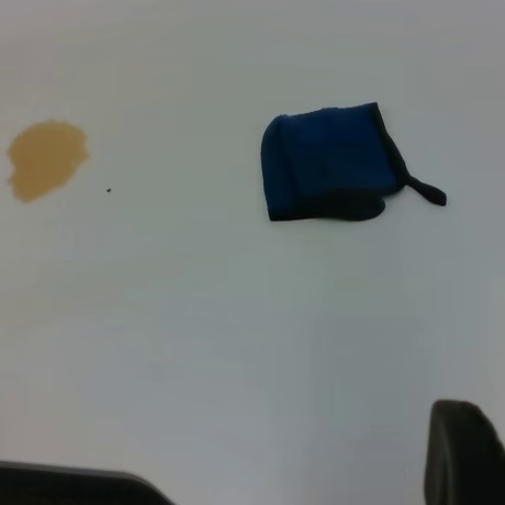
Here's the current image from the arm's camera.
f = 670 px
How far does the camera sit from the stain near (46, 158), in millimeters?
Roughly 618 millimeters.
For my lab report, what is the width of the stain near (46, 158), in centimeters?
Roughly 7.8 centimeters.
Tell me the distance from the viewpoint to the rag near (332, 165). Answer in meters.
Roughly 0.597 meters.
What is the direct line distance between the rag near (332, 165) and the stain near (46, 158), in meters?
Roughly 0.261 meters.
